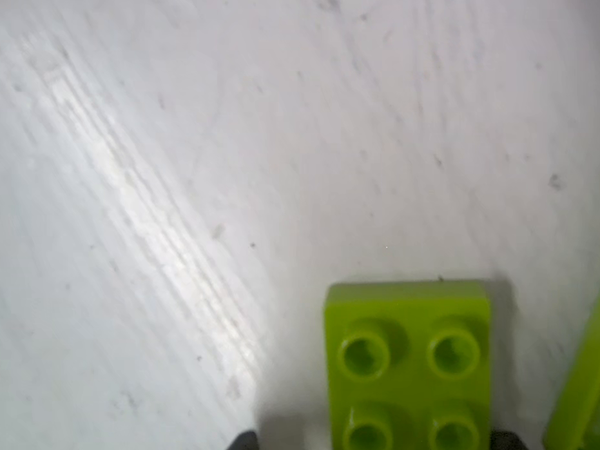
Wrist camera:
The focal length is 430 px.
The camera sees the bench at (78, 157) at a depth of 9.3 cm.
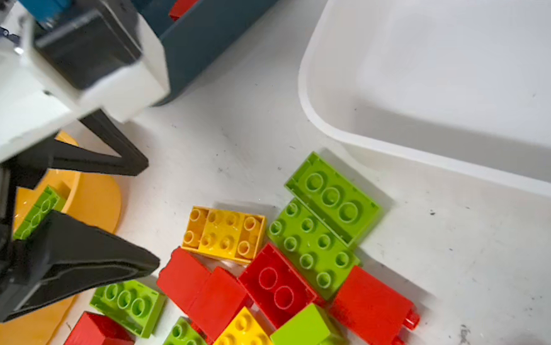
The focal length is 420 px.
The camera sees pixel (477, 101) at a depth of 28.3 cm.
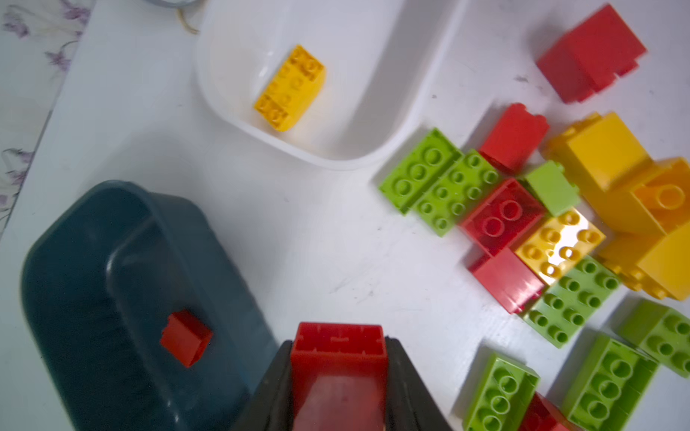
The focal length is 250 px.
The camera sees the held red brick at (339, 376) at a depth of 8.2 cm.
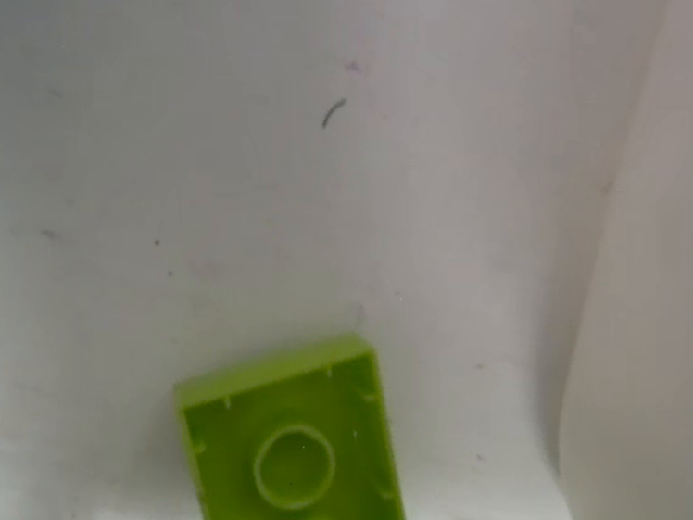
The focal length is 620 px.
The camera sees pixel (50, 435) at a depth of 9.7 cm.
